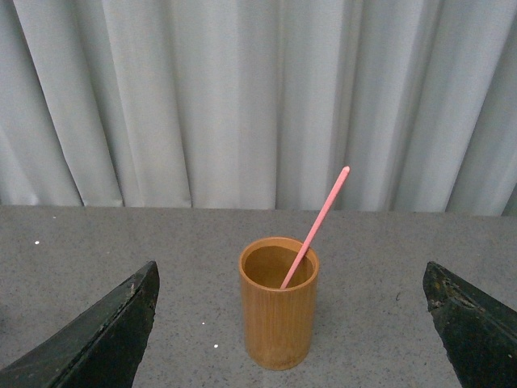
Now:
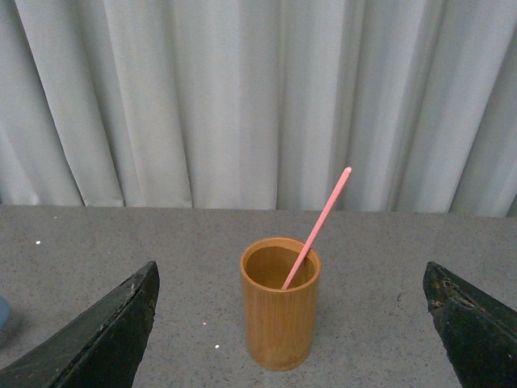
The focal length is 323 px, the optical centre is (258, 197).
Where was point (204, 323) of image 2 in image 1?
[203, 323]
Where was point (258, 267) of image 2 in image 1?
[256, 266]
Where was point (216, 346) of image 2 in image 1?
[215, 345]
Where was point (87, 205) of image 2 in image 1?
[86, 205]
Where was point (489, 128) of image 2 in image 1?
[487, 128]
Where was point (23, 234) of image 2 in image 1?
[22, 234]
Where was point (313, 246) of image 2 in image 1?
[311, 246]
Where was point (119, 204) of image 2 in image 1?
[119, 205]
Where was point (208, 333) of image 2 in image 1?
[207, 333]
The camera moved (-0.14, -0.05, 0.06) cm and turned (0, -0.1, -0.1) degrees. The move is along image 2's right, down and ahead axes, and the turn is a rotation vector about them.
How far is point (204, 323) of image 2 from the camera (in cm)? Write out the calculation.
In image 1: (203, 323)
Lens distortion: small
Without the rotation = (203, 323) rotated by (0, 0.1, 0.1) degrees = (203, 323)
Parallax in x = 203 - 204 = -1 px, too small to triangulate
Depth: about 41.4 cm
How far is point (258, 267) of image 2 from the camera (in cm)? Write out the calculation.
In image 1: (256, 266)
Lens distortion: small
Without the rotation = (256, 266) rotated by (0, 0.1, 0.1) degrees = (256, 266)
Parallax in x = 256 - 258 = -2 px, too small to triangulate
Depth: about 36.2 cm
